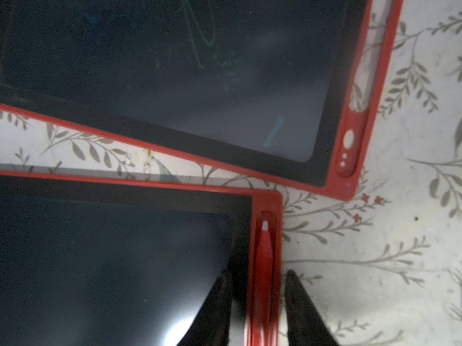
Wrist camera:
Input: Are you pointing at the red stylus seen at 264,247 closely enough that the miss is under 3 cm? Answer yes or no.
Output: yes
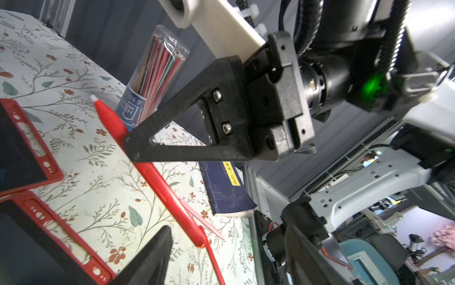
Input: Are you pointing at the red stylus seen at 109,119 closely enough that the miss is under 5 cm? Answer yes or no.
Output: no
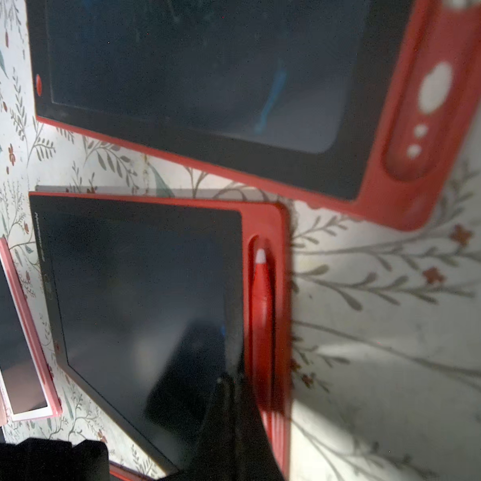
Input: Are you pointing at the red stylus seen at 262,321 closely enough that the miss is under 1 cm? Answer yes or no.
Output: no
